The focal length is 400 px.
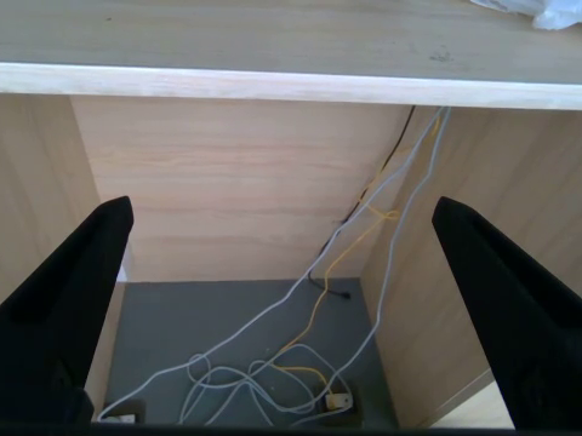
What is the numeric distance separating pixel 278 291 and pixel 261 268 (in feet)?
0.282

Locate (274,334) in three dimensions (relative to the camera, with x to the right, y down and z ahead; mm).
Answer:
(-48, 331, 1112)

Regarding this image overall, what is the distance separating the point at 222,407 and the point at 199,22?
945mm

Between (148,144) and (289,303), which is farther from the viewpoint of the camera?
(289,303)

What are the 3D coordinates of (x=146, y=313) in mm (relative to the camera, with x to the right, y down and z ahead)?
(-410, 272, 1095)

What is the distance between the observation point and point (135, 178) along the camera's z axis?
882 millimetres

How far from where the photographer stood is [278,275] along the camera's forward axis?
1.217 metres

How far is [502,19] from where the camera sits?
1.112 feet

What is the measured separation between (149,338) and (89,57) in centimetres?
96.0

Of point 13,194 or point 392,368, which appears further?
point 392,368

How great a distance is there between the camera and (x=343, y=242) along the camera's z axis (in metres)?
1.137

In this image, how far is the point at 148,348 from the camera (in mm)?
1036

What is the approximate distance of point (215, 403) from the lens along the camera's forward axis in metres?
0.986

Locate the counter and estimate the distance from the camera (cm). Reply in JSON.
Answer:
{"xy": [172, 79], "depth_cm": 23.9}

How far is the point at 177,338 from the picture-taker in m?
1.064

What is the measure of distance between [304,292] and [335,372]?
0.239 metres

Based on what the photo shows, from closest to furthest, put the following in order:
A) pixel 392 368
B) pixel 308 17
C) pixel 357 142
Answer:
1. pixel 308 17
2. pixel 357 142
3. pixel 392 368

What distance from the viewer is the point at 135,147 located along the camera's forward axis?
2.705ft
